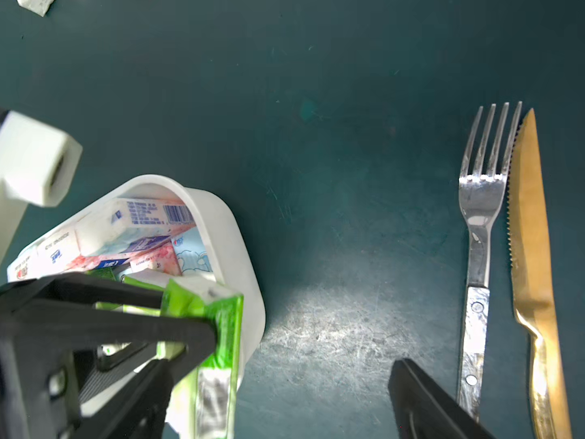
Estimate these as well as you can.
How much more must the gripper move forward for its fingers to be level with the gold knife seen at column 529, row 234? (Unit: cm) about 8.9 cm
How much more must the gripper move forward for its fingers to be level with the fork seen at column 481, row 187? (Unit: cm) about 10.9 cm
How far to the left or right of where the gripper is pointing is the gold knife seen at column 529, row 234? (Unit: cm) right by 15.7 cm
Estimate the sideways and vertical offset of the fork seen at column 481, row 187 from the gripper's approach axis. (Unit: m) right by 0.133 m, up by 0.029 m
